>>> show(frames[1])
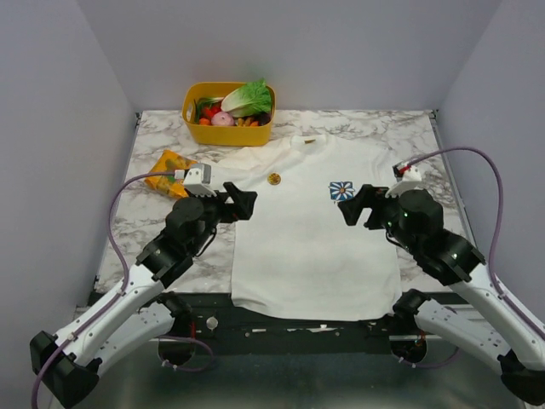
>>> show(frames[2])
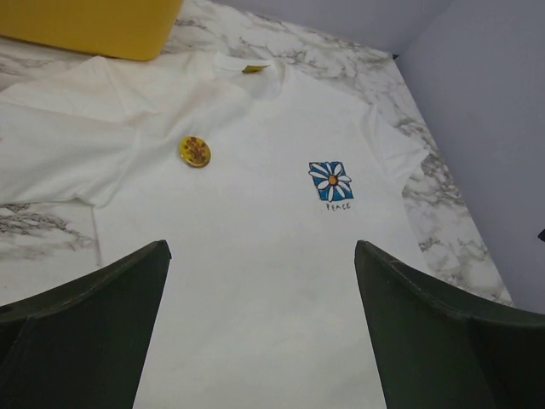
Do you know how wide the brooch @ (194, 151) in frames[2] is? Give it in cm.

4.2

